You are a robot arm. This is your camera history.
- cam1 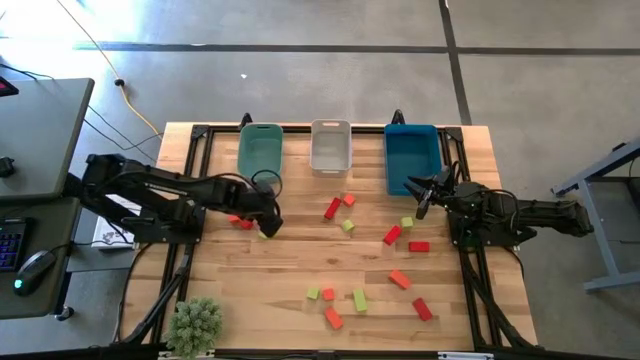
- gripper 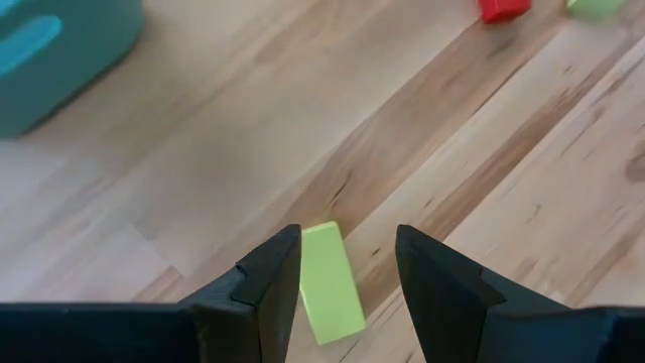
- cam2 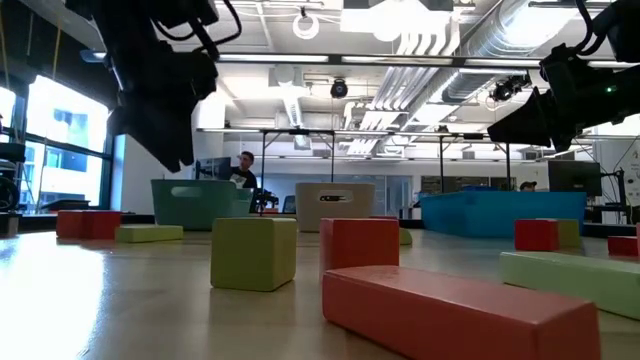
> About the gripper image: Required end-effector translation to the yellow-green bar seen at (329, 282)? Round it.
left by 1 cm; down by 6 cm; forward by 6 cm
